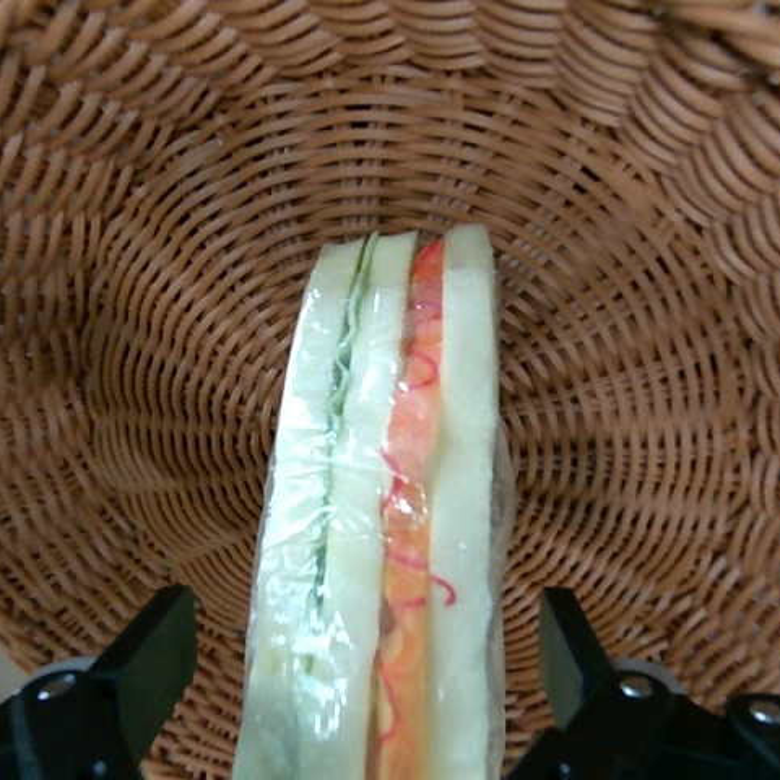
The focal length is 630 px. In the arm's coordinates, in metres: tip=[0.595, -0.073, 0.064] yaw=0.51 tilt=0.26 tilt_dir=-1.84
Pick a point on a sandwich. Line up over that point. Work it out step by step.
Sandwich: at (384, 537)
Where the gripper would land: (372, 600)
Error right in the picture: about 0.009 m
Error up in the picture: about 0.032 m
Picture right, in the arm's axes = (cos(yaw), sin(yaw)) = (cos(0.51), sin(0.51)) = (0.873, 0.488)
Picture up, in the arm's axes = (-sin(yaw), cos(yaw)) = (-0.488, 0.873)
Move = error right * picture right + error up * picture up = 0.009 * (0.873, 0.488) + 0.032 * (-0.488, 0.873) = (-0.008, 0.032) m
New position = tip + move = (0.595, -0.073) + (-0.008, 0.032) = (0.587, -0.041) m
Distance to move = sqrt((-0.008)^2 + 0.032^2) = 0.033 m
Lined up to begin with (within 0.02 m)? 0.033 >= 0.02, so no
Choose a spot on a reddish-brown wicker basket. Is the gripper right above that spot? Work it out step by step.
Reddish-brown wicker basket: at (707, 325)
Where the gripper would land: (372, 600)
Error right in the picture: about 0.087 m
Error up in the picture: about 0.063 m
Picture right, in the arm's axes = (cos(yaw), sin(yaw)) = (cos(0.51), sin(0.51)) = (0.873, 0.488)
Picture up, in the arm's axes = (-sin(yaw), cos(yaw)) = (-0.488, 0.873)
Move = error right * picture right + error up * picture up = 0.087 * (0.873, 0.488) + 0.063 * (-0.488, 0.873) = (0.045, 0.097) m
New position = tip + move = (0.595, -0.073) + (0.045, 0.097) = (0.640, 0.024) m
Distance to move = sqrt(0.045^2 + 0.097^2) = 0.107 m
Lined up (within 0.02 m)? 0.107 >= 0.02, so no
